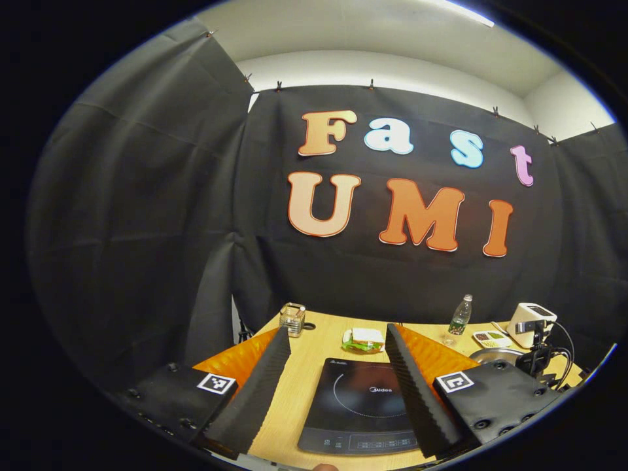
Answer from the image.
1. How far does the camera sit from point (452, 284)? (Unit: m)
~0.764 m
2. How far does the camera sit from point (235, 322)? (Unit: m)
~0.923 m
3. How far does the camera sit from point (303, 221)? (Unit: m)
~0.923 m
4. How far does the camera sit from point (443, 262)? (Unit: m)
~0.770 m
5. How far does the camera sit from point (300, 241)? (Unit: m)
~0.939 m
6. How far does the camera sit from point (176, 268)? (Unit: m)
~0.618 m
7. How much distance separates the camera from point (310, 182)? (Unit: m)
~0.896 m
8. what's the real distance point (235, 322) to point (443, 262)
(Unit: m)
~1.035 m
